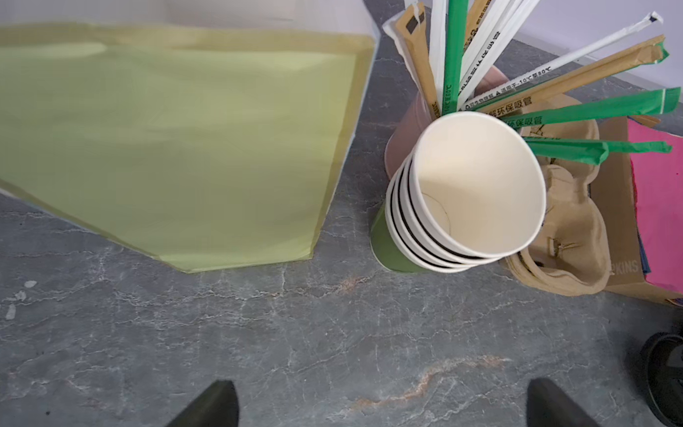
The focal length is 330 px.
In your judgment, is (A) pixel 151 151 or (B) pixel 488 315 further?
(B) pixel 488 315

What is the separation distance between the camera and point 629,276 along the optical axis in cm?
33.1

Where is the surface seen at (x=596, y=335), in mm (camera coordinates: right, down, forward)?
(294, 131, 355)

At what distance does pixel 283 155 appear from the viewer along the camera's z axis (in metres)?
0.12

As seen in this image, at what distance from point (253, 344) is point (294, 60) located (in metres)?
0.27

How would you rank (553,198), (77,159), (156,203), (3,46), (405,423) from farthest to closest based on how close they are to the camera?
(553,198) → (405,423) → (156,203) → (77,159) → (3,46)

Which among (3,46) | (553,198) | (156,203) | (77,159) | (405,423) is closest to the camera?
(3,46)

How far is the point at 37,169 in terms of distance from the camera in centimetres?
10.8

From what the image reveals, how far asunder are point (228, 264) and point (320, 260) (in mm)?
84

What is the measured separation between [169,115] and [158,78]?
14 millimetres

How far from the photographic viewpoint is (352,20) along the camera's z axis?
7.7 cm

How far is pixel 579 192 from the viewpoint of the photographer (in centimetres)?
33.6

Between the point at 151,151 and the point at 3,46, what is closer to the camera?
the point at 3,46

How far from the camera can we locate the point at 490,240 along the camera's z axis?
0.21 m

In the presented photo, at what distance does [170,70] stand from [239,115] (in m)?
0.02

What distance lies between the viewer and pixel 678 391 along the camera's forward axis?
0.970 feet

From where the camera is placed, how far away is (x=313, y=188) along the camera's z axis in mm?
149

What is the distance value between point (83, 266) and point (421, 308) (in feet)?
0.99

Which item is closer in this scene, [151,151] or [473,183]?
[151,151]

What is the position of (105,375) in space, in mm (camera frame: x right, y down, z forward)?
(-183, 119, 283)

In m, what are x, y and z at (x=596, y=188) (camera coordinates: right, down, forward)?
(0.329, -0.031, 0.397)

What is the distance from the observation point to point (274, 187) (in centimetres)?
14.3

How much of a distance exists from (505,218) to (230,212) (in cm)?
16.7
